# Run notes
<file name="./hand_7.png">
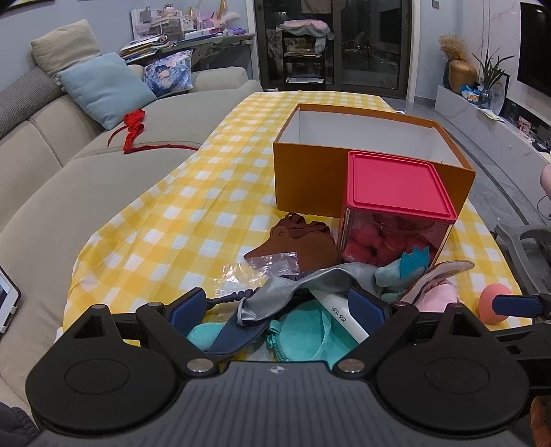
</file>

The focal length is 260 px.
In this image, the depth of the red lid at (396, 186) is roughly 24.5cm.
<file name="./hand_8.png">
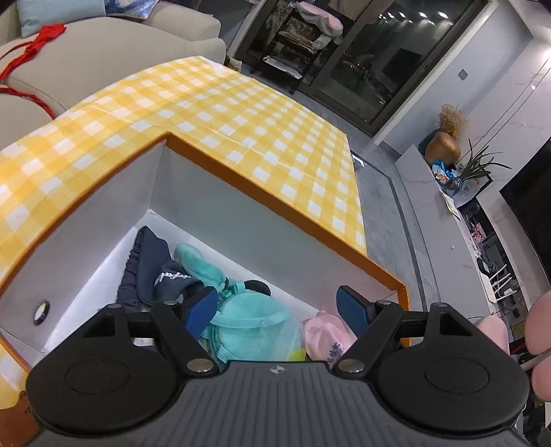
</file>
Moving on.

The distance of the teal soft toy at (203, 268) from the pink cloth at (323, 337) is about 12.8cm.
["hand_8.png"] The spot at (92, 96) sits 34.1cm from the camera.
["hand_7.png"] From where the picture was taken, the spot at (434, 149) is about 41.9cm away.
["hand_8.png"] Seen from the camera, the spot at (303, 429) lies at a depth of 3.9cm.
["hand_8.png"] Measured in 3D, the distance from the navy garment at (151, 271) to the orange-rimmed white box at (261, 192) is 12.7cm.
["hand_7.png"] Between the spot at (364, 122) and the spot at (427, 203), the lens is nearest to the spot at (427, 203).
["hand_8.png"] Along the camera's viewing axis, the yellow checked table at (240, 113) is 52.3cm out.
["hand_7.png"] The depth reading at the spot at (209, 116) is 83.0cm.
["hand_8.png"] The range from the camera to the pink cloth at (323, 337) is 21.8cm.
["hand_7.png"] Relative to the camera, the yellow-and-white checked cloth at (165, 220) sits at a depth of 39.7cm.
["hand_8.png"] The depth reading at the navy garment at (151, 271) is 22.0cm.
